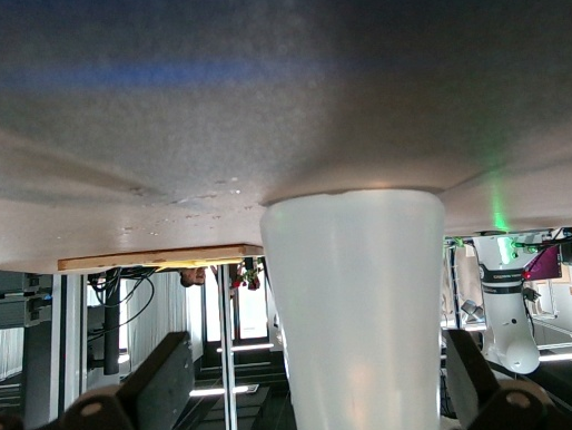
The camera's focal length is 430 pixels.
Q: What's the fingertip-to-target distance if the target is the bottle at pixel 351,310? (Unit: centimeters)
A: 3.3 cm
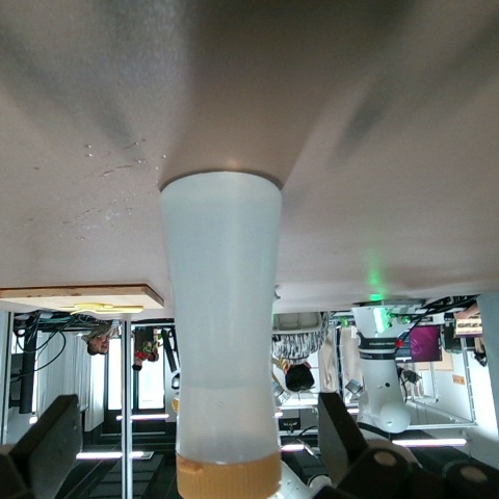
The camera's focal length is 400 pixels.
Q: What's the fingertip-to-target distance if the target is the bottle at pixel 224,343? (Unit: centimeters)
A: 3.7 cm
